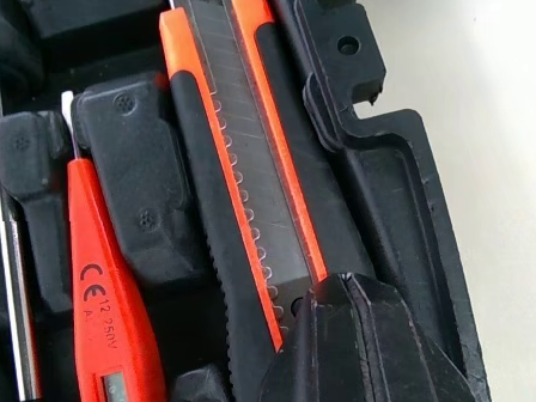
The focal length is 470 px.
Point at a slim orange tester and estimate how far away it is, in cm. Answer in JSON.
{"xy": [107, 337], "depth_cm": 9.9}
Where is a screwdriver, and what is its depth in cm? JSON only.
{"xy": [10, 278], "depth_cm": 10.8}
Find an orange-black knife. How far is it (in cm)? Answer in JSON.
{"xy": [255, 181], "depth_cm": 10.2}
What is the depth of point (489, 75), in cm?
12.7
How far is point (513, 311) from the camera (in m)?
0.117
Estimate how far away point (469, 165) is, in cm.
12.3
